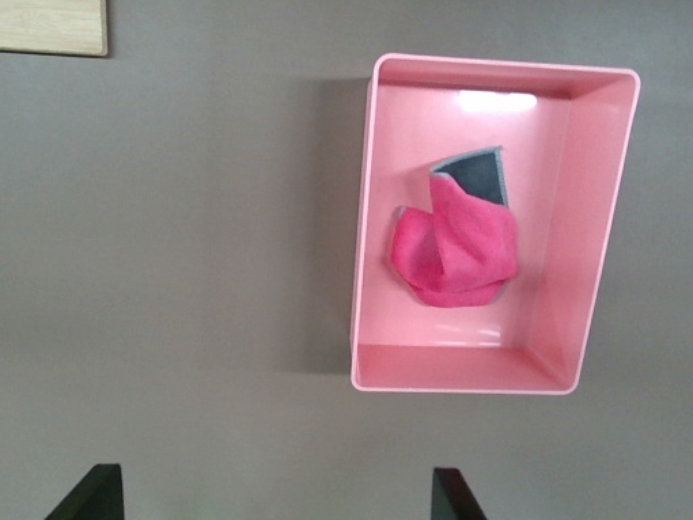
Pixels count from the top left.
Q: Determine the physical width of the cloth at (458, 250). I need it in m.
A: Roughly 0.139 m.
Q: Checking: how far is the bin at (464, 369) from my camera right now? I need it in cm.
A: Roughly 58.6 cm from the viewpoint.
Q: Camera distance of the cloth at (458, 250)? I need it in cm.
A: Approximately 54.8 cm.
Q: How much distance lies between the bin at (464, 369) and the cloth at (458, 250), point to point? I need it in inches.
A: It comes to 5.4 in.
